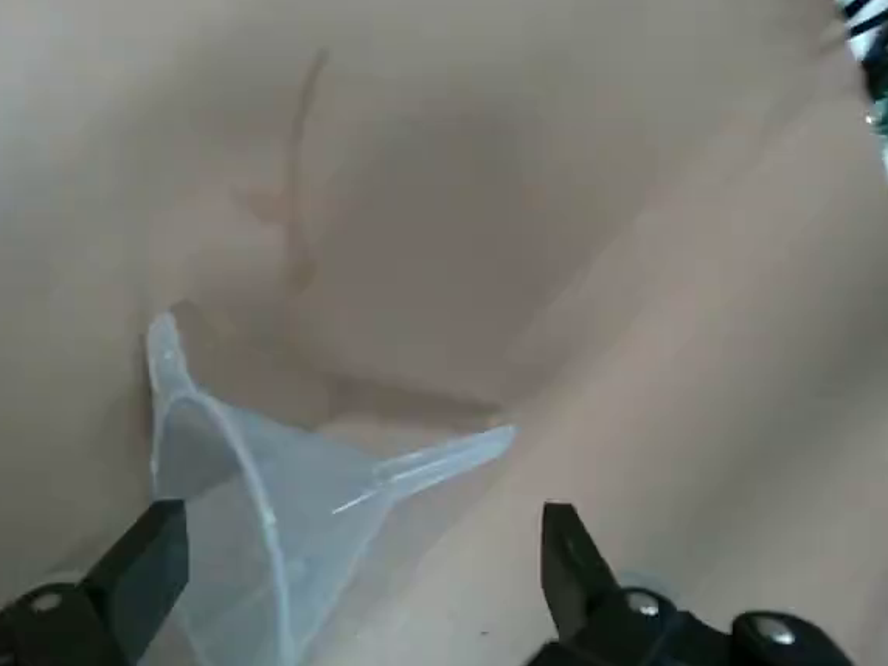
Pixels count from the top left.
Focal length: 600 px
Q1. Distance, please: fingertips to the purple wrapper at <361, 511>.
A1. I can't find the purple wrapper in this picture.

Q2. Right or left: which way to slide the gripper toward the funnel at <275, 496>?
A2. Confirmed: left.

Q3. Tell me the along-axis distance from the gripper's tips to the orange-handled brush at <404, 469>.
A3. This image doesn't seem to have an orange-handled brush in it.

